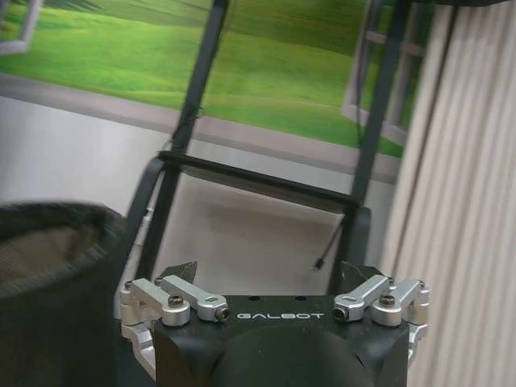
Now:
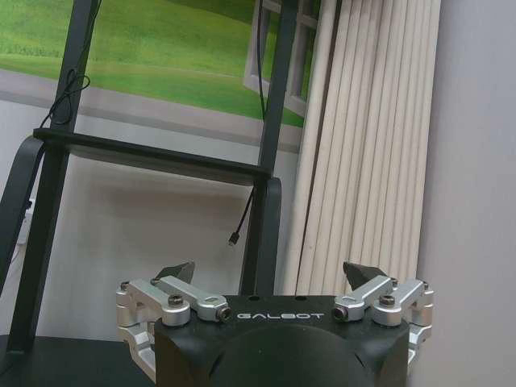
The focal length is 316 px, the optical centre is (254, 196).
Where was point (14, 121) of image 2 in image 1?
[145, 144]
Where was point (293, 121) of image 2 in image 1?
[391, 151]
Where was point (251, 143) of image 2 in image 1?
[344, 172]
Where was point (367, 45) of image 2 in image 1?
[482, 71]
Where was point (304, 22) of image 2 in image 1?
[410, 51]
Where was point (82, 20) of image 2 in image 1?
[204, 62]
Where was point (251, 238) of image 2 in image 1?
[336, 266]
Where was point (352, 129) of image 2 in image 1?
[459, 161]
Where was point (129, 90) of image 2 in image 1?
[235, 119]
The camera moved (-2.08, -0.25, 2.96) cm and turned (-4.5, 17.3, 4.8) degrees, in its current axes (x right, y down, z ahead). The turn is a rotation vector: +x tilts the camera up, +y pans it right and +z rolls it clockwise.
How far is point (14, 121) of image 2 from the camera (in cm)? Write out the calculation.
Match in image 1: (145, 144)
Lens distortion: small
With the camera's turn undone = (145, 144) rotated by (4.5, -17.3, -4.8) degrees = (12, 122)
Shift in x = 12 - 14 = -2 px, too small to triangulate
Depth ~ 84.9 cm
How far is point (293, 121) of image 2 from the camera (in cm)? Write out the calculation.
Match in image 1: (391, 151)
Lens distortion: small
With the camera's turn undone = (391, 151) rotated by (4.5, -17.3, -4.8) degrees = (284, 123)
Shift in x = 284 - 293 = -9 px, too small to triangulate
Depth ~ 97.6 cm
